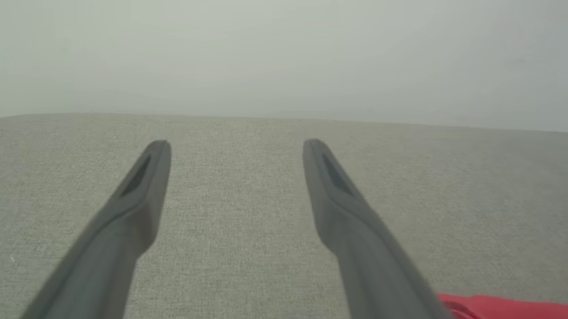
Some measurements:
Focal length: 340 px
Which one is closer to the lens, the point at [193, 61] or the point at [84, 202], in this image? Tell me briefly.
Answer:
Closer: the point at [84, 202]
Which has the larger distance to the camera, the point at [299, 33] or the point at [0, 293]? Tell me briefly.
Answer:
Farther: the point at [299, 33]
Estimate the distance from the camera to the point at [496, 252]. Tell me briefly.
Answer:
About 30.4 centimetres.
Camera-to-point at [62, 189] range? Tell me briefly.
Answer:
About 30.0 centimetres.
